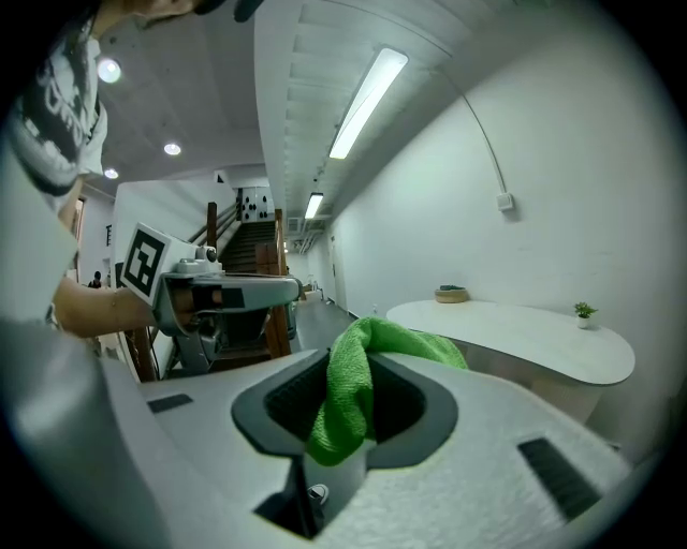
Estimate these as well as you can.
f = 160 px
camera depth of the cloth seen at (357,380): 0.08 meters
Euclidean the cloth seen at (357,380)–the point at (439,298): 1.18 meters
the point at (363,242) camera depth: 2.54 meters
